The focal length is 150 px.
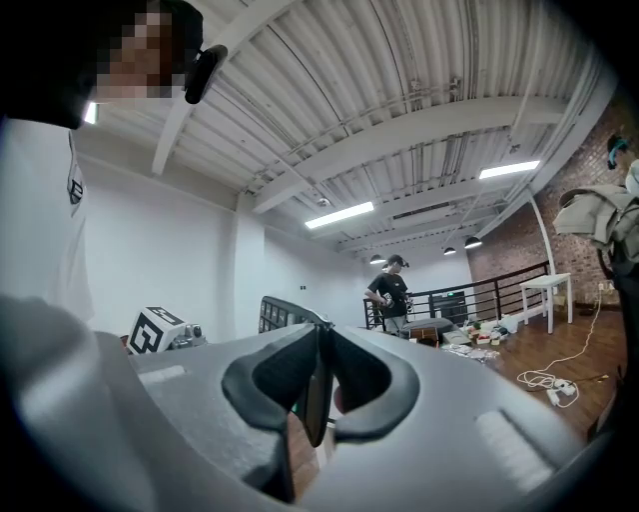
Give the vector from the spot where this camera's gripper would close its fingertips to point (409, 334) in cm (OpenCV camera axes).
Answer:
(62.1, 51.9, 79.0)

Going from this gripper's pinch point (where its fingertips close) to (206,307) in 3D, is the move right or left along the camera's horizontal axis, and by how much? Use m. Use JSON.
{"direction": "left", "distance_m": 1.604}

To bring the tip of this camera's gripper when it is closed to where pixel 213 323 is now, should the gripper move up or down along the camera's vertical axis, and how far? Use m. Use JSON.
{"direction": "down", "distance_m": 0.943}

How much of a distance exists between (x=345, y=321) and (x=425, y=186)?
178.77 inches

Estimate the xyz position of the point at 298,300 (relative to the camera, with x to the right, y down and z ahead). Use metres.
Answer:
(-0.551, 1.085, 3.322)

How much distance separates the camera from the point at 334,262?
5.044m

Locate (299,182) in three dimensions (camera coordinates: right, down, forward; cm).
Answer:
(-30.5, -92.4, 186.2)

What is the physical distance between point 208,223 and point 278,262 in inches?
59.96

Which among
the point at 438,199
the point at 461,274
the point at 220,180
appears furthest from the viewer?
the point at 461,274

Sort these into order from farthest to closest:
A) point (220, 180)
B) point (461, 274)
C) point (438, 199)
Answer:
point (461, 274)
point (438, 199)
point (220, 180)

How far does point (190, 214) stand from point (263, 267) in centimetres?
138.9

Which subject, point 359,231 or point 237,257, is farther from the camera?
point 359,231

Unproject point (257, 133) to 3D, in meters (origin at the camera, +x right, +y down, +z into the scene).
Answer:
(-0.759, -1.392, 1.407)

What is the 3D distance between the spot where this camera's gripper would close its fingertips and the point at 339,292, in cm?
502.2

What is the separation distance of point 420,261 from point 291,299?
4.818m

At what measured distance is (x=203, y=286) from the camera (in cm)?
175.8

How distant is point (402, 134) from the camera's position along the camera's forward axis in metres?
1.262

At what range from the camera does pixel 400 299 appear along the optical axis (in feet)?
5.480

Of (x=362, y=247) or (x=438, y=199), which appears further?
(x=362, y=247)

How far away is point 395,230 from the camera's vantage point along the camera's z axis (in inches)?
174.98

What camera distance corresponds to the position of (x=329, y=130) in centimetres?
146.2

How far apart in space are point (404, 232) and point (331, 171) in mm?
3564

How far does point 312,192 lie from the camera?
2647 millimetres

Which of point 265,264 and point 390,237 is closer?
point 265,264

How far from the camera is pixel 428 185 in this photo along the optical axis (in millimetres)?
2488

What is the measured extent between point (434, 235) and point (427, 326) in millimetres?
5078

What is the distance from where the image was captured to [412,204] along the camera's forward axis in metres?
2.771
